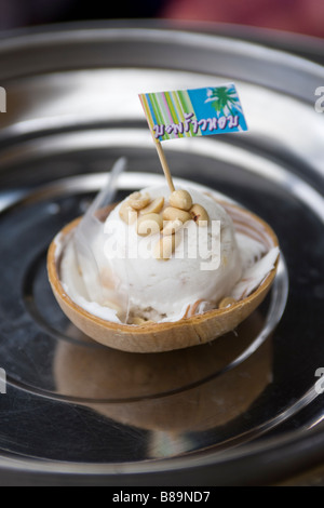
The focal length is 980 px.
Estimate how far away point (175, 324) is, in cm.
43.5
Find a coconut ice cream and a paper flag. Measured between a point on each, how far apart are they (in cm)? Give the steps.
Coconut ice cream: pixel (166, 259), depth ≈ 45.4 cm
Paper flag: pixel (193, 112), depth ≈ 46.9 cm
Difference in the image plane ≈ 7.1 cm
Depth difference = 46.9 - 45.4 = 1.5 cm
Distance = sqrt(difference in the image plane^2 + depth difference^2) = sqrt(7.1^2 + 1.5^2) = 7.3 cm
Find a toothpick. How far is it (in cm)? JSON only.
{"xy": [164, 165], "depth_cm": 46.9}
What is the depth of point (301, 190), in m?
0.57
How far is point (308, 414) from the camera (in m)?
0.44
